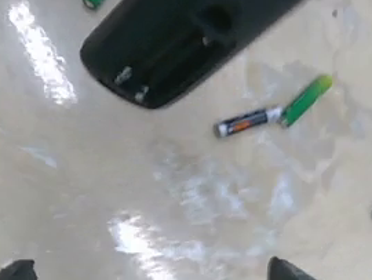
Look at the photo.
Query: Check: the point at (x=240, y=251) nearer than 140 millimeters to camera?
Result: No
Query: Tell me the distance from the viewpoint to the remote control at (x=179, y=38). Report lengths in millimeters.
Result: 201
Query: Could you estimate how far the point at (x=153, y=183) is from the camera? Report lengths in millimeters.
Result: 325
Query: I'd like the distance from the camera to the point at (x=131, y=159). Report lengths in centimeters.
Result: 32.6
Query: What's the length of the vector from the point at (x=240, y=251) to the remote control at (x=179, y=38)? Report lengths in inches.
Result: 6.6
